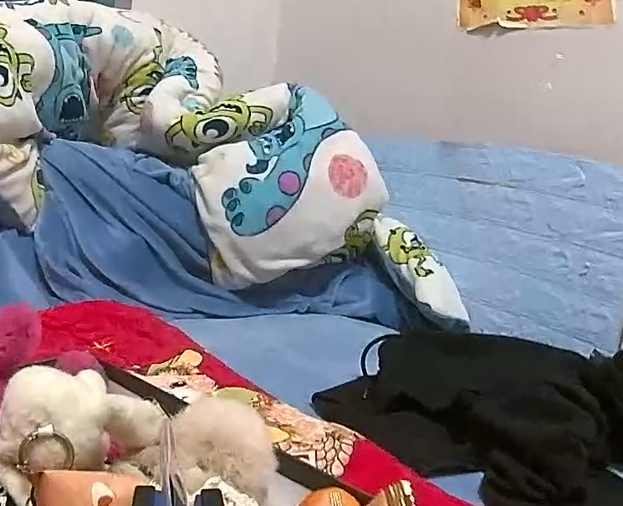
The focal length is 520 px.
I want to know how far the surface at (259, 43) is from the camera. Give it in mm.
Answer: 1463 millimeters
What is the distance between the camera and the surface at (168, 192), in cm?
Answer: 89.1 centimeters
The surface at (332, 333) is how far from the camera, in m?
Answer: 0.806 meters
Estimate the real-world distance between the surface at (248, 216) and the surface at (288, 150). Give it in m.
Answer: 0.147 meters
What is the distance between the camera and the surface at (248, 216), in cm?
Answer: 85.9 centimeters
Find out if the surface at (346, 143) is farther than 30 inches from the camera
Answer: Yep
